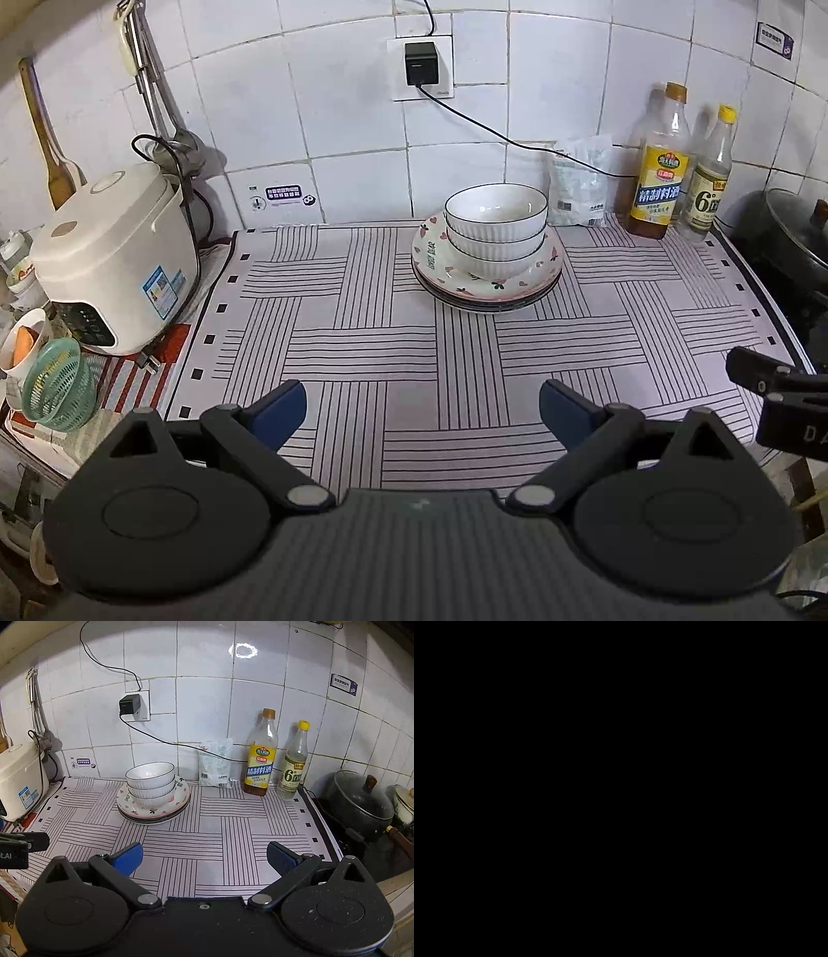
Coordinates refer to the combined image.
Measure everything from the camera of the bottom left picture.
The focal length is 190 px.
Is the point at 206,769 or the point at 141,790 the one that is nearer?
the point at 141,790

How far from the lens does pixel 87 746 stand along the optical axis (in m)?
0.559

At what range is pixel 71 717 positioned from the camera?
0.486m

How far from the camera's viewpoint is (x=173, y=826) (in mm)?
475

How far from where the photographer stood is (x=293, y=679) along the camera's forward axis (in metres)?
0.425

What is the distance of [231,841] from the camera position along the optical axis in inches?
17.47

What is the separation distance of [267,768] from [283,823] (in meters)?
0.162

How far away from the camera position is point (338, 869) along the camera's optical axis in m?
0.067

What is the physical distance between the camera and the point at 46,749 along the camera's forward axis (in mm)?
501

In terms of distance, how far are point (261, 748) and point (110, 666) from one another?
1.577 feet

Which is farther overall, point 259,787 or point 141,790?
point 259,787

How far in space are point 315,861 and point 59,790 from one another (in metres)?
0.765

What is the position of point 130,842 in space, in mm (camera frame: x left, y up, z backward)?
(177, -102, -427)

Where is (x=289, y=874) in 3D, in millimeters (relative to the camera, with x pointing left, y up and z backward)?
(-36, -31, -70)

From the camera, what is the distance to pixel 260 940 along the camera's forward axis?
0.128 feet

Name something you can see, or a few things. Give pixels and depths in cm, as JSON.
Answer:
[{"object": "white packet", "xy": [215, 766], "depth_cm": 55.5}]

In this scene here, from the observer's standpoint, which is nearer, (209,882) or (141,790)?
(209,882)

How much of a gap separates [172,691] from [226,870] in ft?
1.550
